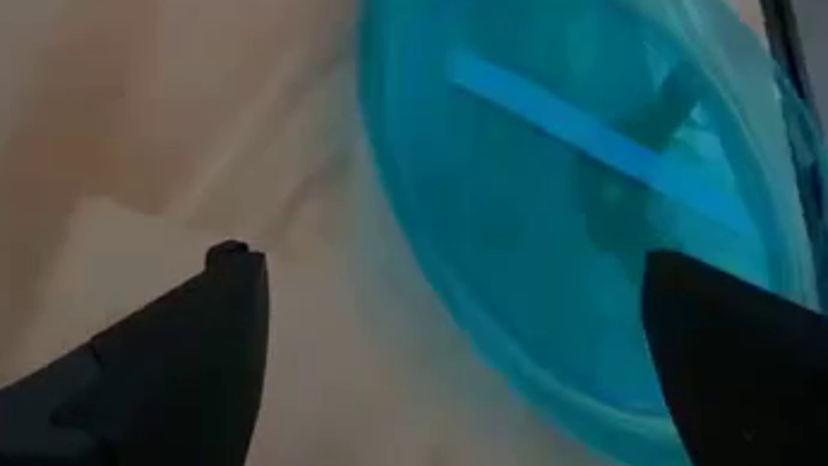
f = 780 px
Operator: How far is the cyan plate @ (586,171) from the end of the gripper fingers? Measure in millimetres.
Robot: 87 mm
